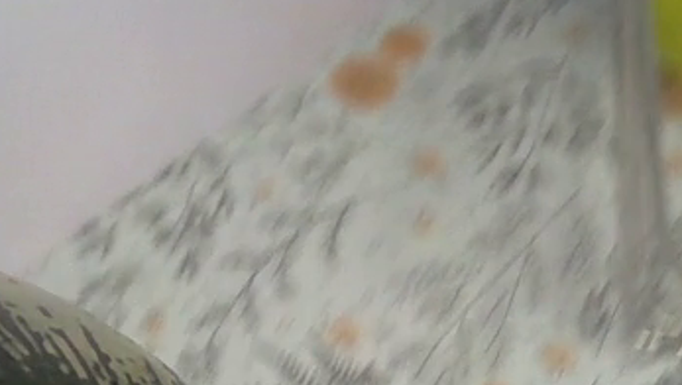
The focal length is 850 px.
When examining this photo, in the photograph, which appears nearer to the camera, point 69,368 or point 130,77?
point 69,368

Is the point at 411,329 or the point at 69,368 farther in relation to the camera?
the point at 411,329

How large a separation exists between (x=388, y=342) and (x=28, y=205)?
0.189m

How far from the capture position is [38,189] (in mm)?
408

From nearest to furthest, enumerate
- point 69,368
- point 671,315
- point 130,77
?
point 69,368 < point 130,77 < point 671,315

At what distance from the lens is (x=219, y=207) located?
18.28 inches

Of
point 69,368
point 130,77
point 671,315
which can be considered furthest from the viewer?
point 671,315

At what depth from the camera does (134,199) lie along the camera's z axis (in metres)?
0.465

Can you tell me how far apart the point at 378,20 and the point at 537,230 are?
17.2cm

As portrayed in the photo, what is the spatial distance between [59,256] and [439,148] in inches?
8.57

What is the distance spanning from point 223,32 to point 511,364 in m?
0.221

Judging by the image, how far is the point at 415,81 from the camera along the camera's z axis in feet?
1.705

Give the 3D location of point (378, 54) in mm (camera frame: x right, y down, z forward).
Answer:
(22, -82, 531)

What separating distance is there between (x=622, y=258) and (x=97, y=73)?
0.926ft

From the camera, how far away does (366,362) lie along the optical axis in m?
0.417

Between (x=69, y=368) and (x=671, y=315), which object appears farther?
(x=671, y=315)

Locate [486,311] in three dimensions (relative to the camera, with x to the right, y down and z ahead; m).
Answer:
(0.074, 0.062, 0.436)

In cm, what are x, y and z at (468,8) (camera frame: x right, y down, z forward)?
(7.9, -11.3, 55.4)

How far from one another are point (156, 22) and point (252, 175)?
0.109 m

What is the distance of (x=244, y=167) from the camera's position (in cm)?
47.9

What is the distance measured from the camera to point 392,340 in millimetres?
424

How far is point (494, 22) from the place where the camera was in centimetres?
54.9

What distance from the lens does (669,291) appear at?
1.465 feet
